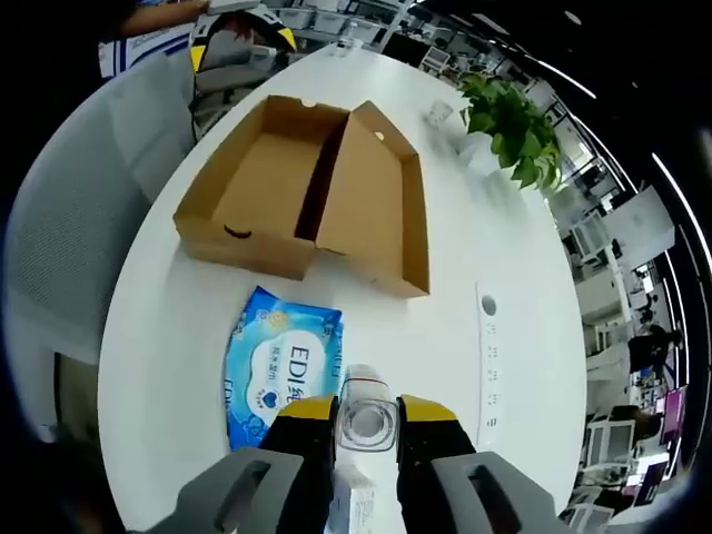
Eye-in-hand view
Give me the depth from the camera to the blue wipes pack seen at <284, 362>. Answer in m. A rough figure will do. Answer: 0.21 m
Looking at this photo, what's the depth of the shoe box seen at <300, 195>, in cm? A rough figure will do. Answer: 33 cm
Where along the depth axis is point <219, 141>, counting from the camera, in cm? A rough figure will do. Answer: 31 cm
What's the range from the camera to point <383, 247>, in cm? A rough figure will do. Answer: 31 cm
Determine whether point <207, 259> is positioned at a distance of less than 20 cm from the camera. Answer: no
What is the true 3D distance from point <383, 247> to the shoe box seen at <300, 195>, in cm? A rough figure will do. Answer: 15 cm
